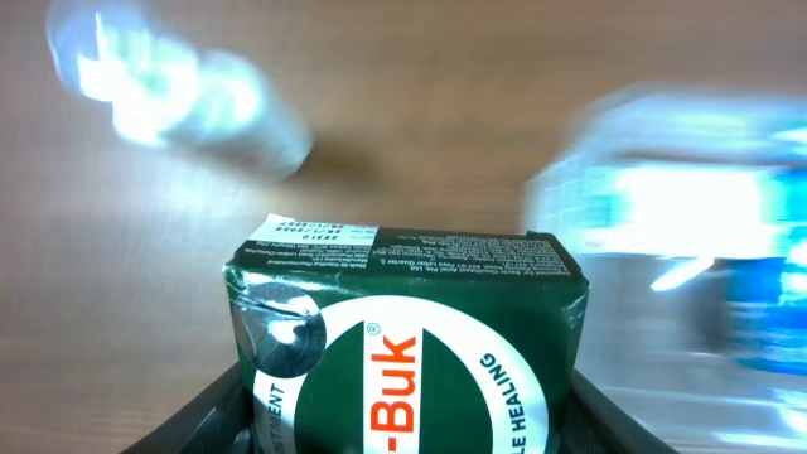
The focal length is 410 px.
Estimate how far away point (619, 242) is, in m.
0.258
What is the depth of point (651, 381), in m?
0.252
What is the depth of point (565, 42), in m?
0.267
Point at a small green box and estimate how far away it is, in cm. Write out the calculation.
Location: (407, 327)
Opposite edges: (236, 336), (579, 336)
Size in the image = 579 - 236 = 343 px
Actual size ~ 5.6 cm
Distance from the camera = focal length * actual size / size in the image = 410 * 5.6 / 343 = 6.7 cm
